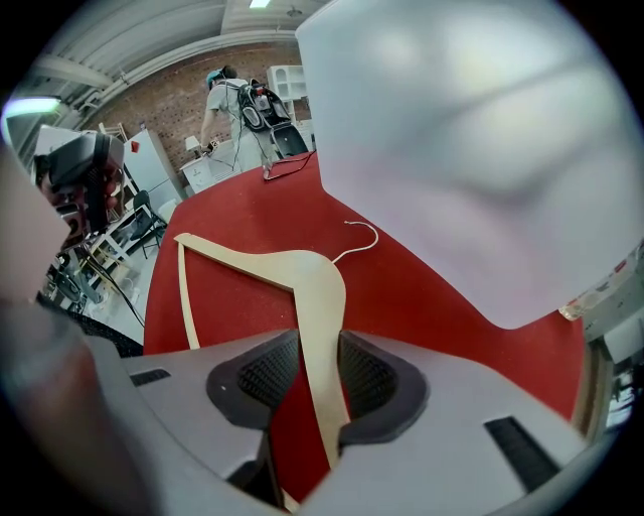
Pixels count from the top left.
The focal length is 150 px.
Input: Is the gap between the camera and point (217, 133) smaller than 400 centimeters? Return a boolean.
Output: true
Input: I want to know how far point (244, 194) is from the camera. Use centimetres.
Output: 29.8
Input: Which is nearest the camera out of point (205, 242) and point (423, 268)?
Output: point (423, 268)
